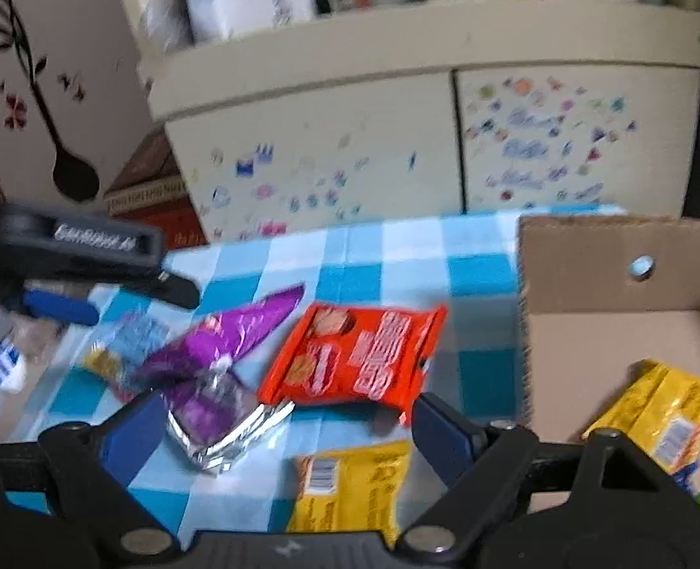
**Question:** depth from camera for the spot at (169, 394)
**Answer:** 0.294 meters.

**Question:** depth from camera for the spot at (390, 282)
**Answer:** 0.388 meters.

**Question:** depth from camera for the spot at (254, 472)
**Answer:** 0.269 meters.

